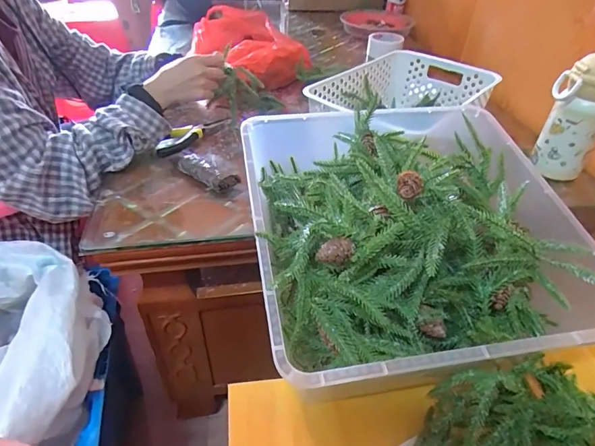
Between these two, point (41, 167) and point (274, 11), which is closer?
point (41, 167)

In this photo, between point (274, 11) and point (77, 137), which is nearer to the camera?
point (77, 137)

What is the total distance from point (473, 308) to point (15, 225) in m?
0.760

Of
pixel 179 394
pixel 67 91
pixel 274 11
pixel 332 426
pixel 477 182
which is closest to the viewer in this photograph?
pixel 332 426

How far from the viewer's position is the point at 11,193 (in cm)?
57.1

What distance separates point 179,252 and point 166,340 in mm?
225

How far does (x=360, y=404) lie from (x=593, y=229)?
53.8 cm

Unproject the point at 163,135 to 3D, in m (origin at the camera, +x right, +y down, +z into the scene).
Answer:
(-0.226, -0.147, 0.678)

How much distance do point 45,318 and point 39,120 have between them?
0.285 metres

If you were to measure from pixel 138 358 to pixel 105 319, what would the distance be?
315 mm

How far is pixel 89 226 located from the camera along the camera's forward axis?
53.3 centimetres

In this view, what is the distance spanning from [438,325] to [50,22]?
2.971ft

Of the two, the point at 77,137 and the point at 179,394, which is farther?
the point at 179,394

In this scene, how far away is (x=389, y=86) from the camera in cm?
81.3

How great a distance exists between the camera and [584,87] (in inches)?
22.27

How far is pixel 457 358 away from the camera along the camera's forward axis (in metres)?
0.282

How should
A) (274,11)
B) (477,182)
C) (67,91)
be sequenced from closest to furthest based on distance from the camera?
(477,182), (67,91), (274,11)

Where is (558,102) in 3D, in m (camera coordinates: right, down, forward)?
(0.391, -0.180, 0.602)

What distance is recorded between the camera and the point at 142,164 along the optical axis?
2.126 feet

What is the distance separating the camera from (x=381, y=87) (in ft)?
2.675

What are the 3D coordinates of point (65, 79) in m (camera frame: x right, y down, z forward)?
(-0.489, -0.303, 0.845)

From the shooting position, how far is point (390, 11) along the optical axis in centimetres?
142.9

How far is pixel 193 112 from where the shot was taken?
81.1 centimetres
